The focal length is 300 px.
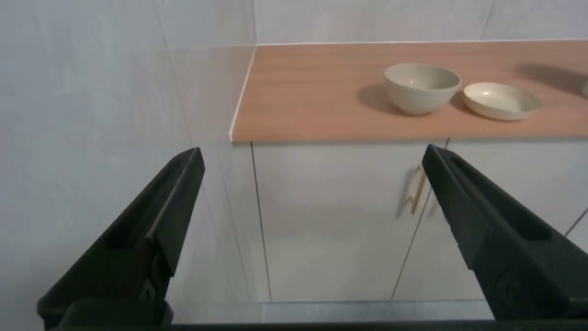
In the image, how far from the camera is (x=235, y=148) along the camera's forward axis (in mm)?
575

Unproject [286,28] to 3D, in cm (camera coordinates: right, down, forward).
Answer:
(-2.5, -46.6, 98.8)

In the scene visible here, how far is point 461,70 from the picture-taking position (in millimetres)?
815

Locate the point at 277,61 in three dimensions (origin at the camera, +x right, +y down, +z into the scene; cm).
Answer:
(-4.7, -31.7, 87.9)

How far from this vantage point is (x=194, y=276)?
0.37m

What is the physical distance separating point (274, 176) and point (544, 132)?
1.733 ft

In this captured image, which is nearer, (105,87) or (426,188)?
(105,87)

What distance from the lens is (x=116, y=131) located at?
0.686 feet

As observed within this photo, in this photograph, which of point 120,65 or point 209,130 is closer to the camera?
point 120,65

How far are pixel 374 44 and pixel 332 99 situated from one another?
47.3 cm

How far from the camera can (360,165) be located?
622 mm

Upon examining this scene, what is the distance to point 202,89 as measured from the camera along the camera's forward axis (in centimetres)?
40.0

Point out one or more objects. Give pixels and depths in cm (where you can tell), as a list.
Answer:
- deep cream bowl (422, 86)
- shallow cream dish (502, 100): 65.5 cm

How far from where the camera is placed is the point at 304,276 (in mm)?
888

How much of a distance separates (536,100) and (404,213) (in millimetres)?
357

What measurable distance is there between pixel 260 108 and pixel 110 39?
417mm

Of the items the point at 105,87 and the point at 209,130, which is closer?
the point at 105,87

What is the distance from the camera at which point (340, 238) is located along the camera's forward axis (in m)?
0.78
